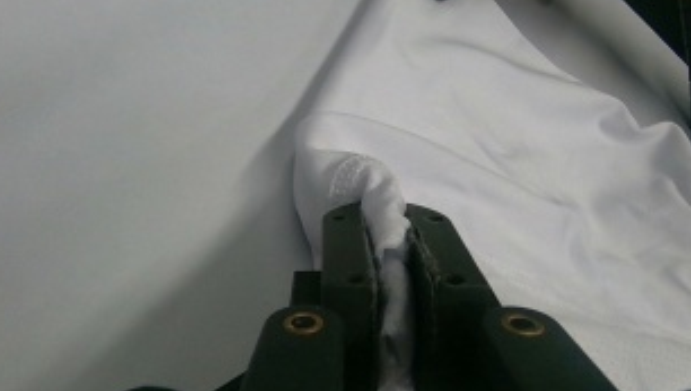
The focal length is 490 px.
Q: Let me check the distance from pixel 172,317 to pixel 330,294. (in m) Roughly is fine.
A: approx. 0.04 m
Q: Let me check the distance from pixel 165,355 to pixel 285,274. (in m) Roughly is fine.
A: approx. 0.03 m
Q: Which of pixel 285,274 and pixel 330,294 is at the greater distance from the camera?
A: pixel 285,274
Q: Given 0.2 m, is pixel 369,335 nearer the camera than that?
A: yes
